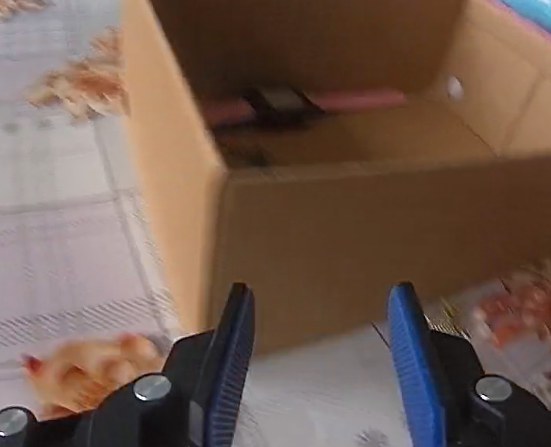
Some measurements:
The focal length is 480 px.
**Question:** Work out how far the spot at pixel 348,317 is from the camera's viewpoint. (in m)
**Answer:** 0.224 meters

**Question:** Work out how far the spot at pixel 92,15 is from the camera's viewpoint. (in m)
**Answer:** 0.455 meters

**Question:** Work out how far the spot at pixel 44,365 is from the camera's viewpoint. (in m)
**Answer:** 0.189 meters

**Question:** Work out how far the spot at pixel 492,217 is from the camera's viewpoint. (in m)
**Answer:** 0.203 meters

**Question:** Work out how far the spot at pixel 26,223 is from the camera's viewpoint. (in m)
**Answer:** 0.242 meters

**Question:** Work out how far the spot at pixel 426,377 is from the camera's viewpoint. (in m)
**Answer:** 0.084 meters

